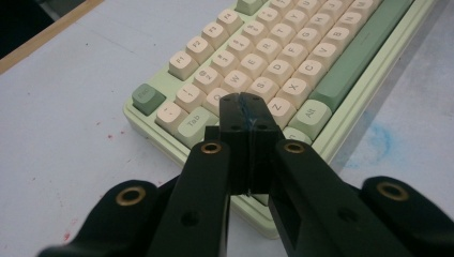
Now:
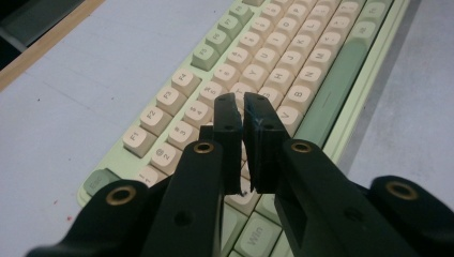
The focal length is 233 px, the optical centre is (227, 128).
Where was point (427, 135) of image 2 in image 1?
out of view
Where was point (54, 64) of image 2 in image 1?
[101, 17]
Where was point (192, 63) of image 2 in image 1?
[235, 9]
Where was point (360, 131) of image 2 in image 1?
[393, 77]
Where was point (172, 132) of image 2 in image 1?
[216, 58]
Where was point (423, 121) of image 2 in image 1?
out of view
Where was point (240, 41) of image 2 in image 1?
out of view
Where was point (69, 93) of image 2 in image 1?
[114, 40]
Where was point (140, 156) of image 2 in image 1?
[182, 79]
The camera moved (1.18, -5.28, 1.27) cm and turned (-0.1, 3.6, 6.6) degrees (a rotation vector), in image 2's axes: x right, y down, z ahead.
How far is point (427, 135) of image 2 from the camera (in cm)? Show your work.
Same point in image 1: out of view, so can't triangulate
Depth ≈ 15.3 cm
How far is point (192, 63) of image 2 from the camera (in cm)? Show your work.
Same point in image 1: (235, 9)
Lens distortion: small
Without the rotation = (235, 9) rotated by (0.1, -3.6, -6.6) degrees = (207, 9)
Shift in y = 9 - 63 = -54 px
Pixels from centre = 9 - 128 = -119 px
Depth = (focal length × move down - pixels from centre × move ahead) / shift = (233 × (-5.28) - (-119) × 1.27) / (-54) = (-1230.24 - (-151.13)) / (-54) = -1079.11 / (-54) = 20.0 cm
